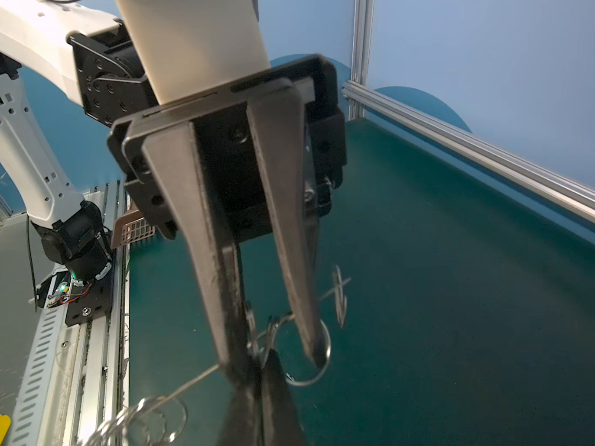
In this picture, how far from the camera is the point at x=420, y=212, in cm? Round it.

The depth is 60 cm.

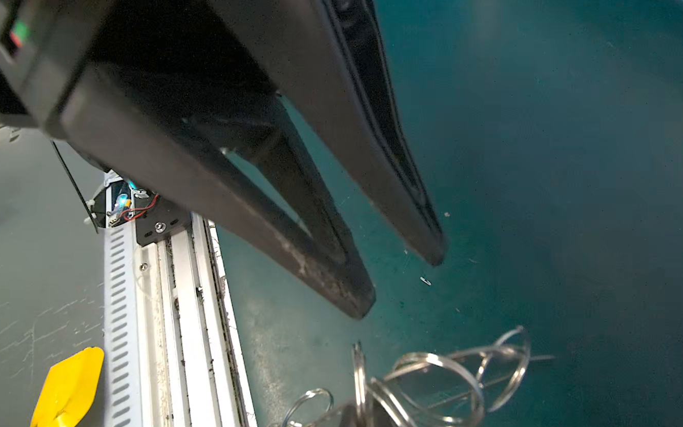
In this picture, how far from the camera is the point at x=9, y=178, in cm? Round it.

The depth is 59 cm.

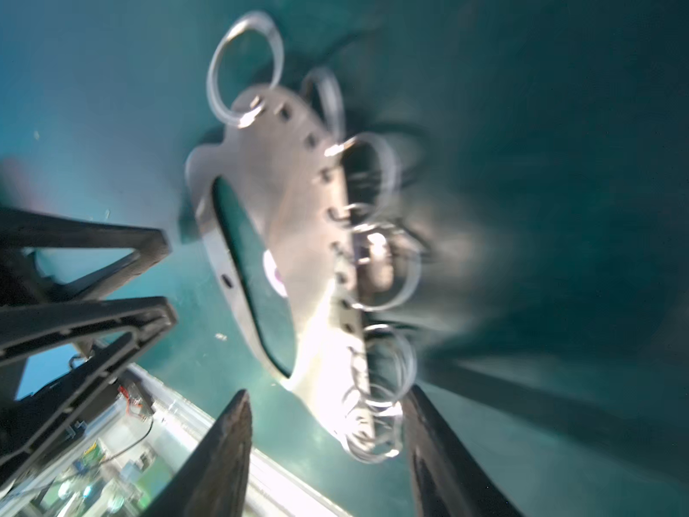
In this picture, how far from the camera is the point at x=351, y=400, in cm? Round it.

The depth is 13 cm.

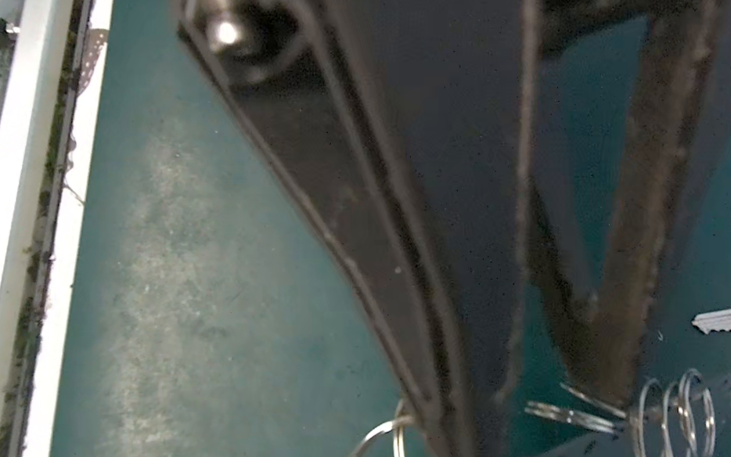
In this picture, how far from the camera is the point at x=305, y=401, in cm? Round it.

The depth is 18 cm.

